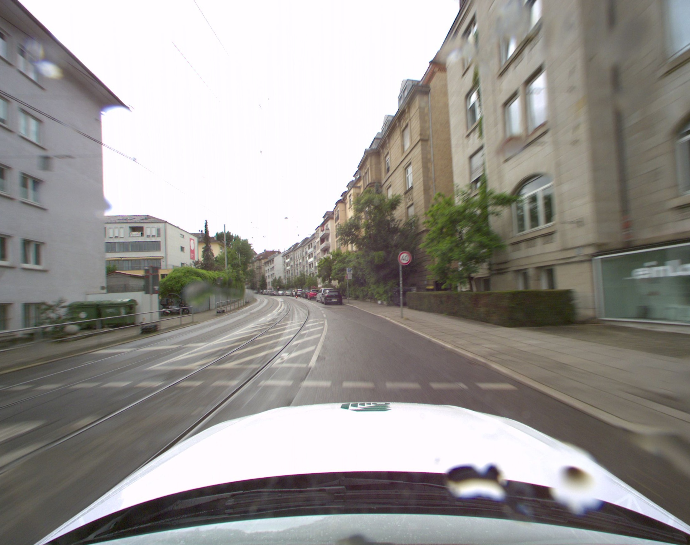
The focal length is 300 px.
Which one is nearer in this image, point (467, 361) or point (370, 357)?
point (467, 361)

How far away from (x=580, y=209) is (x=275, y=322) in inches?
553

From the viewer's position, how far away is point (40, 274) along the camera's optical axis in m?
14.4

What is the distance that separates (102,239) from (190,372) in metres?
16.3

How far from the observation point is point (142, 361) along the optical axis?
8302 millimetres

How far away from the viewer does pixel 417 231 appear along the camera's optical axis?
2605cm

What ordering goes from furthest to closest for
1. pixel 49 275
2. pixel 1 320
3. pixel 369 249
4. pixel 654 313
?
1. pixel 369 249
2. pixel 49 275
3. pixel 1 320
4. pixel 654 313

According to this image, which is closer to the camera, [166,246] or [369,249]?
[369,249]

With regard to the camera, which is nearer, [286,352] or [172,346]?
[286,352]

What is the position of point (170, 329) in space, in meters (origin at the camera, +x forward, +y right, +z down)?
(15.57, -8.71, 2.87)

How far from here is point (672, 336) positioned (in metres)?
6.57

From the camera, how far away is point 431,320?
1265cm

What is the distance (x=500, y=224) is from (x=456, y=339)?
7659 millimetres

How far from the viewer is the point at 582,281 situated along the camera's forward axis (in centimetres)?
904

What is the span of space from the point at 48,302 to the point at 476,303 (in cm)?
1891

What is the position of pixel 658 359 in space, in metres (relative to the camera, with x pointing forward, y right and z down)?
(4.89, 5.49, 1.50)

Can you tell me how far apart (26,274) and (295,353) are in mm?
13891

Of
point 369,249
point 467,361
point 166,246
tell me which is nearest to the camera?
point 467,361

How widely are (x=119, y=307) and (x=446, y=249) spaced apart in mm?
16115

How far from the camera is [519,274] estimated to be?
40.7ft

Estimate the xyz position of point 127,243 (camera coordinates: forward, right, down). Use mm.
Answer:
(62303, -42500, -5501)

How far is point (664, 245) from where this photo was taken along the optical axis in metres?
6.84

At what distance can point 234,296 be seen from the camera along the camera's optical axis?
151 feet
